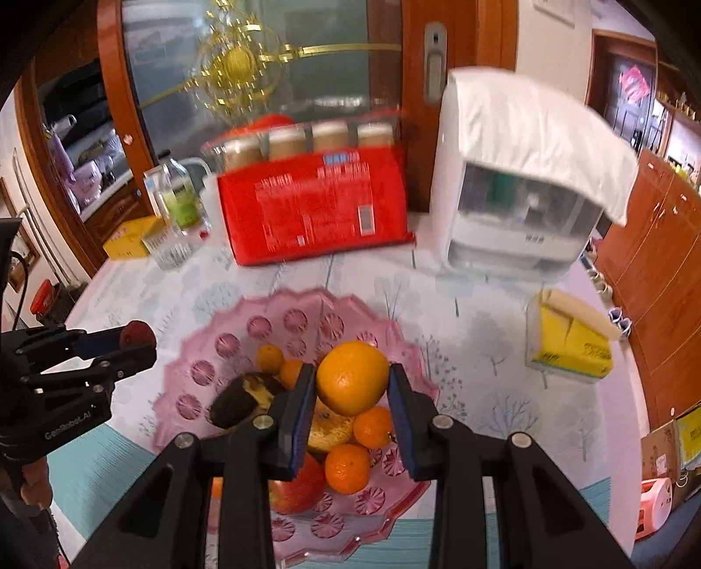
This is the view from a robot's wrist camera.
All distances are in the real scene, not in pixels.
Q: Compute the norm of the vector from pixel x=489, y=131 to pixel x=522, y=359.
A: Just about 278 mm.
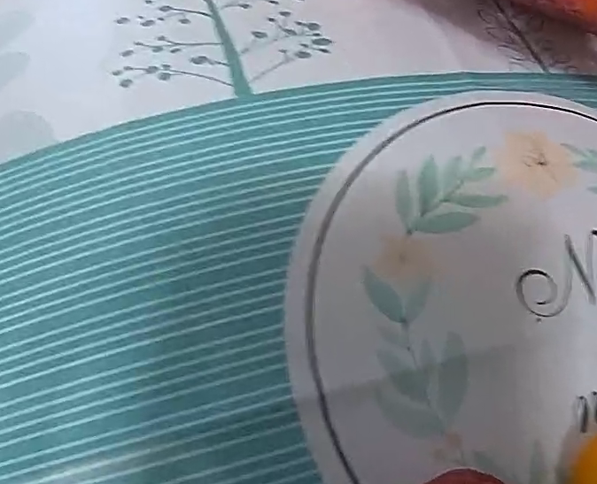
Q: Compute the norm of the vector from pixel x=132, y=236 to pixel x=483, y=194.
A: Just about 114 mm.
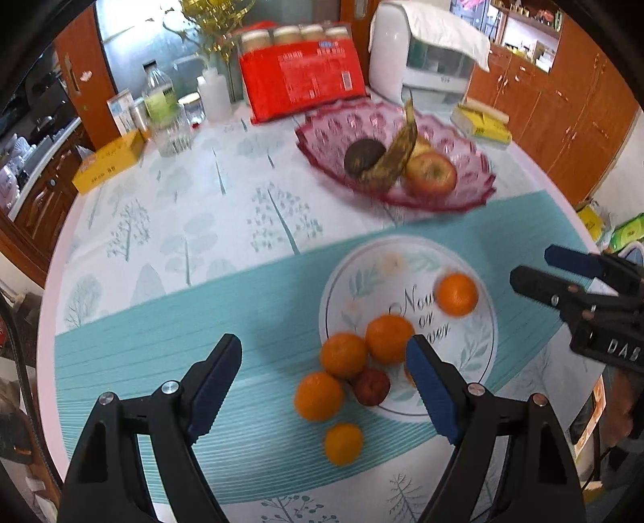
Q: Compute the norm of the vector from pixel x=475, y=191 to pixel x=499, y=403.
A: Just about 286 mm.
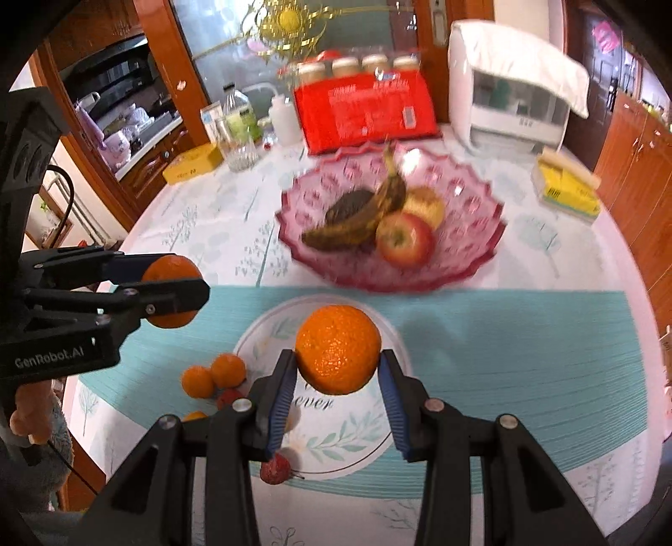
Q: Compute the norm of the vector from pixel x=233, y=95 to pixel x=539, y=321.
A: Just about 760 mm.
